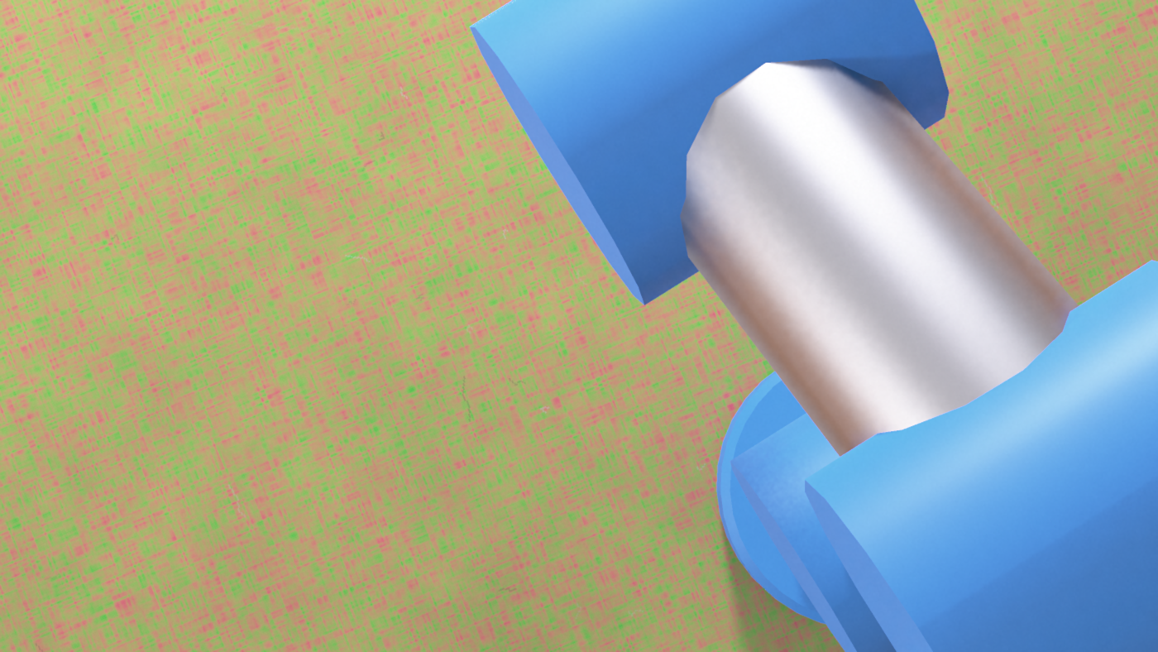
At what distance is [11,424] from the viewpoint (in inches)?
37.74

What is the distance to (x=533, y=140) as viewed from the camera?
0.644 metres

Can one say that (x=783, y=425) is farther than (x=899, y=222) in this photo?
Yes

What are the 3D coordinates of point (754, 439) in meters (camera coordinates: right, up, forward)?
(0.080, -0.052, 0.923)

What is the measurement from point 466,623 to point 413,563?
3.8 centimetres

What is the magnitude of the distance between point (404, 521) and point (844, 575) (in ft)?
0.948

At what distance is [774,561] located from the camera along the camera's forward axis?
921 mm

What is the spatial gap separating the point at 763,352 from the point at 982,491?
100 mm

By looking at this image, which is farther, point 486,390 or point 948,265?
point 486,390

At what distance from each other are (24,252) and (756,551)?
373 mm

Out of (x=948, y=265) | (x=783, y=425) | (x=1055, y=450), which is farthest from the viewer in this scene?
(x=783, y=425)

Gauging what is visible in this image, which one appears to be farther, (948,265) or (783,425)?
(783,425)

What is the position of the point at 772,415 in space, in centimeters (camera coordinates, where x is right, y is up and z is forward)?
(8.8, -4.1, 92.4)

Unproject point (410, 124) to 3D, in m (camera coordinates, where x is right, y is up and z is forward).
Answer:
(-0.080, 0.096, 0.966)

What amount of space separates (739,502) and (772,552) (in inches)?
1.07

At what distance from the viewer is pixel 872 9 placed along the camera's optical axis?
1.867 feet

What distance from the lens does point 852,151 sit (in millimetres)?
549

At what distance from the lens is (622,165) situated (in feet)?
1.859

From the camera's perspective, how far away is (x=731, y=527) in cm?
92.4

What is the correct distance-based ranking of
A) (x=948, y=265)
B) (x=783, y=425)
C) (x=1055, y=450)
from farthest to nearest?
(x=783, y=425) → (x=948, y=265) → (x=1055, y=450)

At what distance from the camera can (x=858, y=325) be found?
53.1 cm

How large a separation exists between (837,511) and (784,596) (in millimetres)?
428

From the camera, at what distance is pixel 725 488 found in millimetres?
924
